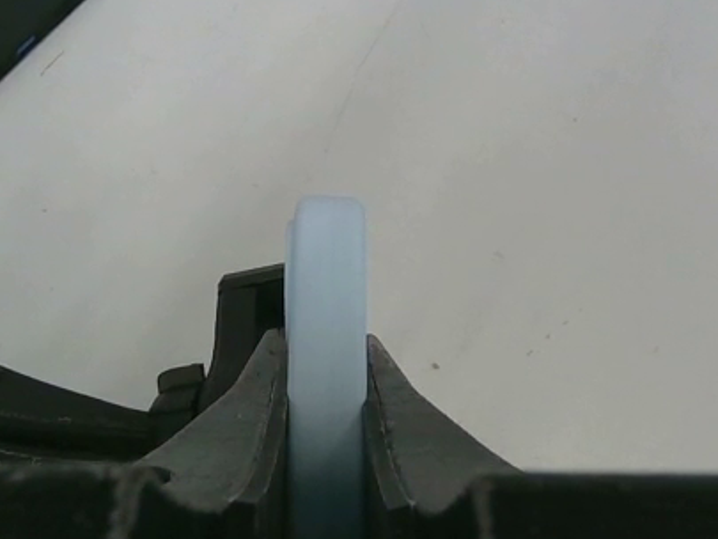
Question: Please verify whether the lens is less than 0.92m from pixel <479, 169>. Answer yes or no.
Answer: Yes

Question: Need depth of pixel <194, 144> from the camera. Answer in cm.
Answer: 46.0cm

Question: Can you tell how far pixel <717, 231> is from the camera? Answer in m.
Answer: 0.462m

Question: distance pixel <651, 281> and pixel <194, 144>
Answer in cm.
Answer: 30.7cm

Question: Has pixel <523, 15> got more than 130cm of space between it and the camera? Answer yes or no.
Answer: No

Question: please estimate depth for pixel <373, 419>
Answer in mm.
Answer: 98mm

